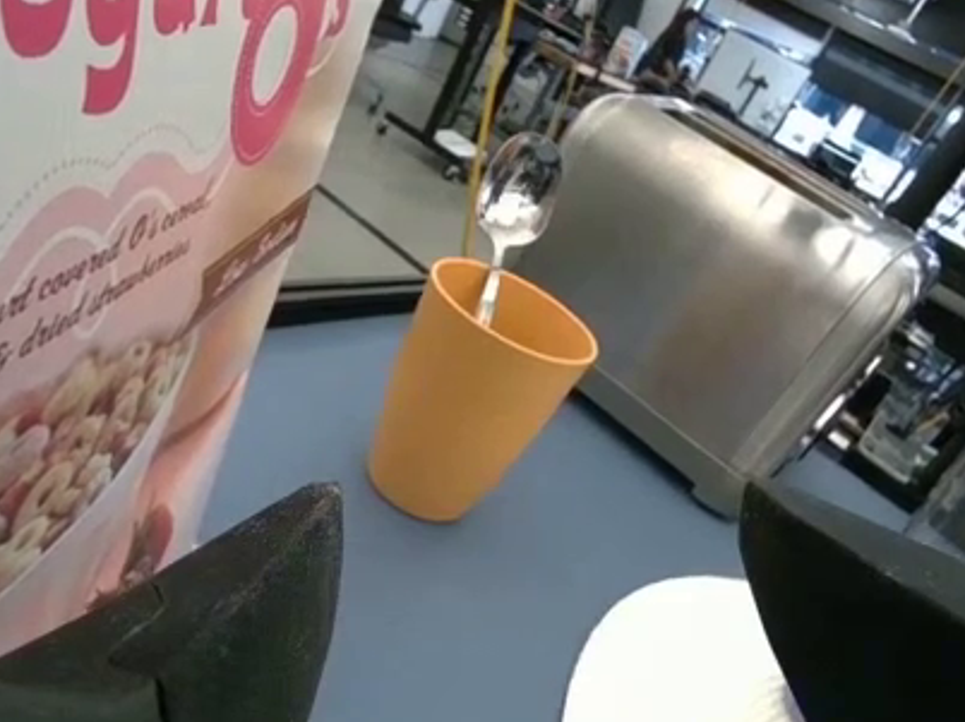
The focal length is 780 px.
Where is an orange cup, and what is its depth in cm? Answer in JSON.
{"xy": [478, 384], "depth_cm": 32.3}
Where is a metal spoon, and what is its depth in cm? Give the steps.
Position in the image: (517, 197)
Opposite edges: (479, 221), (537, 236)
Span in pixels = sqrt((537 - 479)^2 + (236 - 221)^2) = 60 px
Physical span: about 2.8 cm
Distance from the camera = focal length * physical span / span in pixels = 780 * 2.8 / 60 = 36.4 cm
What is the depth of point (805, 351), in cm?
46.1
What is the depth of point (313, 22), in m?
0.162
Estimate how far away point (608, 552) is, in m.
0.412
